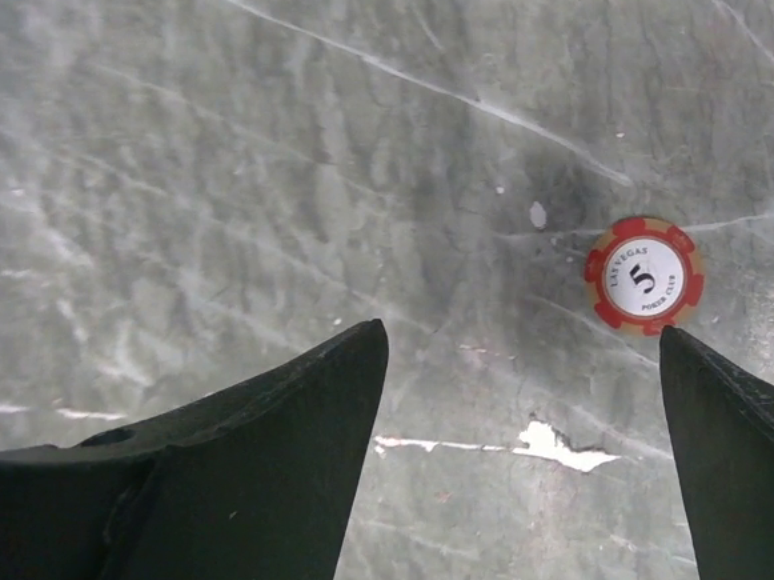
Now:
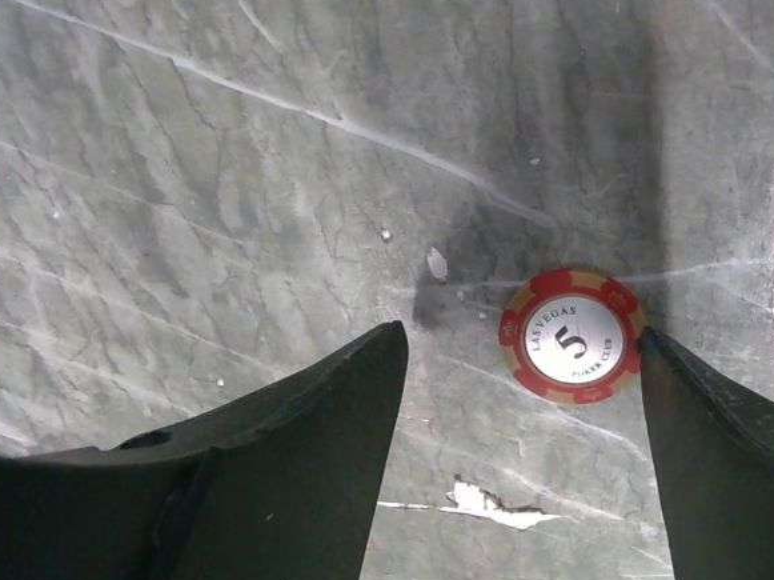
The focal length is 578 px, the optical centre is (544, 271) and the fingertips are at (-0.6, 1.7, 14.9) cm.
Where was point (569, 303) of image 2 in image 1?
[642, 244]
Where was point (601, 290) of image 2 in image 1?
[667, 232]
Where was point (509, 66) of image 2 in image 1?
[606, 67]
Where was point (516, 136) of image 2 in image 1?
[607, 116]
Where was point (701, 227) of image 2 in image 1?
[741, 187]
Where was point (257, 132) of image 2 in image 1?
[414, 109]
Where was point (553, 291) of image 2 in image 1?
[630, 234]
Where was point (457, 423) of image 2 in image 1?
[538, 360]
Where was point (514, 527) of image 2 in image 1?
[579, 469]
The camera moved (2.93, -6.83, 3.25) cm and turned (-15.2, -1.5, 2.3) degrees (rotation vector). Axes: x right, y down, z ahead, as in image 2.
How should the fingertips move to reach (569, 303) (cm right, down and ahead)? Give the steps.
In image 1: (642, 244)
Lens distortion: small
Without the rotation = (642, 244) rotated by (15.2, 1.5, -2.3) degrees = (659, 80)
Parallax in y = 80 - 303 = -223 px
Pixels from centre = 80 - 271 = -191 px
Depth = (focal length * move down - pixels from centre * move ahead) / parallax = (578 * (-6.83) - (-191) * 3.25) / (-223) = (-3947.74 - (-620.75)) / (-223) = -3326.99 / (-223) = 14.9 cm
Right of the camera = (x - centre x) * depth / focal length = (569 - 544) * 14.9 / 578 = 0.6 cm
Down from the camera = (y - centre y) * depth / focal length = (303 - 271) * 14.9 / 578 = 0.8 cm
Offset = (right, down, depth) - fingertips = (0.6, 0.8, 14.9) - (-0.6, 1.7, 14.9) = (1.2, -0.9, 0.0) cm
Between the fingers? maybe
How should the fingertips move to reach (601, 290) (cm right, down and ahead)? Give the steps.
In image 1: (667, 232)
Lens distortion: small
Without the rotation = (667, 232) rotated by (15.2, 1.5, -2.3) degrees = (686, 65)
Parallax in y = 65 - 290 = -225 px
Pixels from centre = 65 - 271 = -206 px
Depth = (focal length * move down - pixels from centre * move ahead) / parallax = (578 * (-6.83) - (-206) * 3.25) / (-225) = (-3947.74 - (-669.5)) / (-225) = -3278.24 / (-225) = 14.6 cm
Right of the camera = (x - centre x) * depth / focal length = (601 - 544) * 14.6 / 578 = 1.4 cm
Down from the camera = (y - centre y) * depth / focal length = (290 - 271) * 14.6 / 578 = 0.5 cm
Offset = (right, down, depth) - fingertips = (1.4, 0.5, 14.6) - (-0.6, 1.7, 14.9) = (2.0, -1.2, -0.3) cm
Between the fingers? maybe
